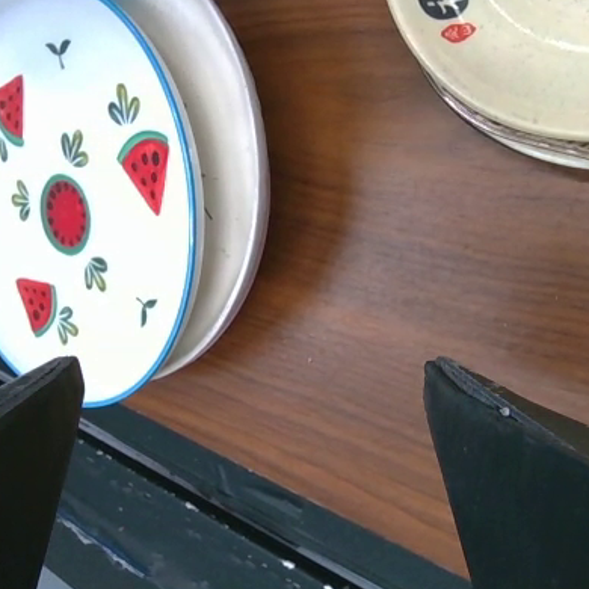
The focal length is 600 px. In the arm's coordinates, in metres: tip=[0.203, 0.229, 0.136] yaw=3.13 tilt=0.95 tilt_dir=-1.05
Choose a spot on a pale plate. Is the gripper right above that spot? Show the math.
Pale plate: at (47, 40)
Where the gripper would land: (421, 317)
Error right in the image ≈ -0.161 m
Error up in the image ≈ 0.127 m
Image right, in the arm's axes = (cos(yaw), sin(yaw)) = (cos(3.13), sin(3.13)) = (-1.000, 0.012)
Image up, in the arm's axes = (-sin(yaw), cos(yaw)) = (-0.012, -1.000)
Move = error right × image right + error up × image up = -0.161 × (-1.000, 0.012) + 0.127 × (-0.012, -1.000) = (0.159, -0.129) m
Target = tip + move = (0.203, 0.229) + (0.159, -0.129) = (0.362, 0.100) m
Length of the move = √(0.159² + (-0.129)²) = 0.205 m
Lined up (within 0.02 m)? 0.205 ≥ 0.02, so no
